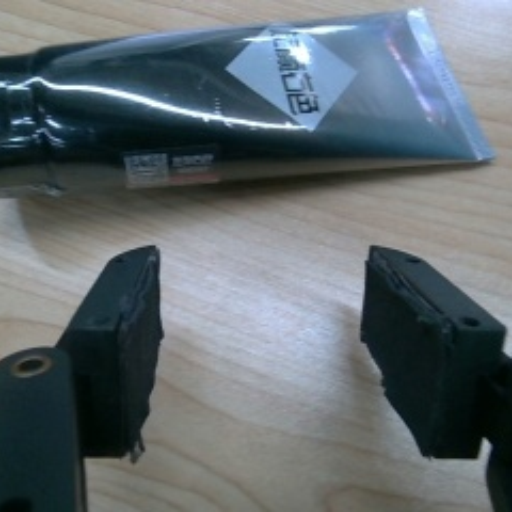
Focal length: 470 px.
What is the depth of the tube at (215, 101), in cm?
13.4
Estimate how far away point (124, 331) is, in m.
0.069
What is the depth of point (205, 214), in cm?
13.8
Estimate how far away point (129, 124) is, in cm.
12.0
